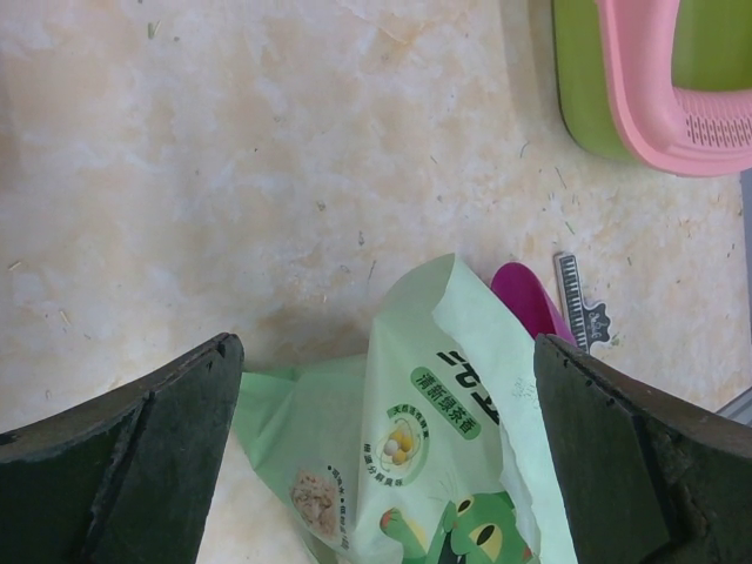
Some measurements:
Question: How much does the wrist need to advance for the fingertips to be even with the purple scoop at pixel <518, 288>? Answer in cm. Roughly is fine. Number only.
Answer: 17

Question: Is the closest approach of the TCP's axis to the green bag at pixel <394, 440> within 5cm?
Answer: no

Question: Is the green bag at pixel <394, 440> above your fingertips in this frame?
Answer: no

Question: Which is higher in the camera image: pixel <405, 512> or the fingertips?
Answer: the fingertips

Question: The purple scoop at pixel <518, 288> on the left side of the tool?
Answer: no

